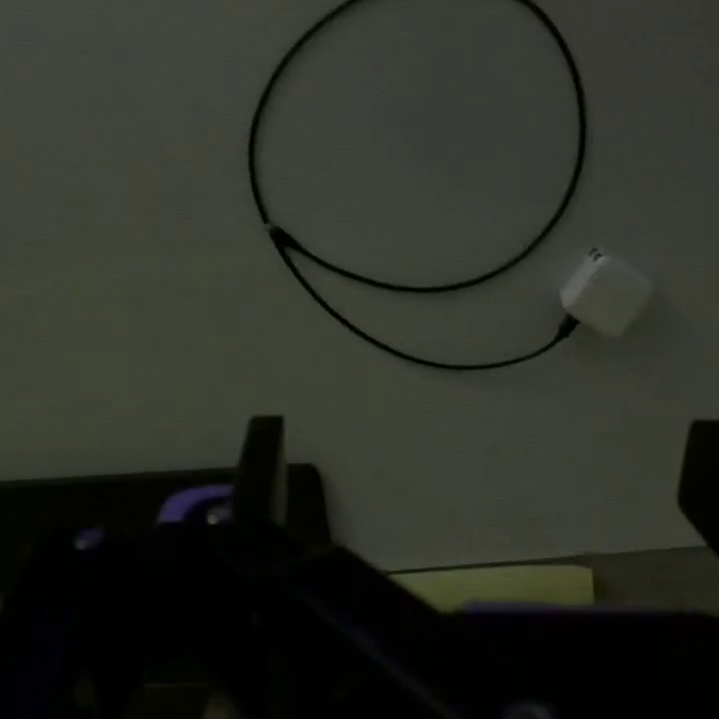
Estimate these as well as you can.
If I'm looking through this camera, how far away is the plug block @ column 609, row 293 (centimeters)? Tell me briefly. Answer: The depth of the plug block @ column 609, row 293 is 48 cm.
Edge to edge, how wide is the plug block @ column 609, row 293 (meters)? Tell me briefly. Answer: The span of the plug block @ column 609, row 293 from edge to edge is 0.05 m.
